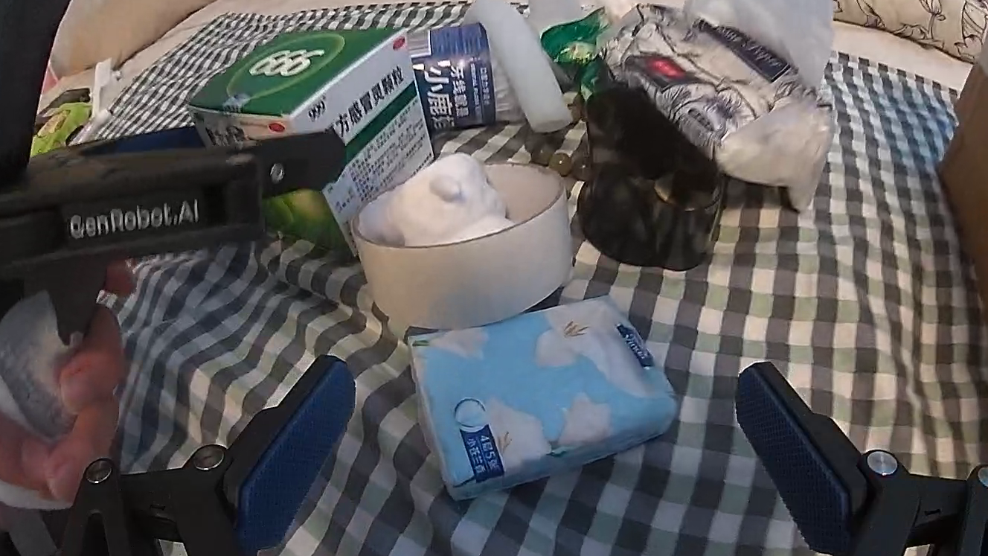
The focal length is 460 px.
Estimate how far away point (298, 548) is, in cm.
10.6
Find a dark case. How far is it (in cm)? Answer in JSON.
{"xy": [645, 199], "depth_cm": 17.1}
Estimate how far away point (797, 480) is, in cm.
7.0
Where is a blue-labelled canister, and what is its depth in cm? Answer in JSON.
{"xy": [459, 80], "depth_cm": 22.9}
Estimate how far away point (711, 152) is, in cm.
16.2
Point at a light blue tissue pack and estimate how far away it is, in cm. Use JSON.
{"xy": [548, 400], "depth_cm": 12.7}
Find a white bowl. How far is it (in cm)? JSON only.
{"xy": [474, 273], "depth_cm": 13.8}
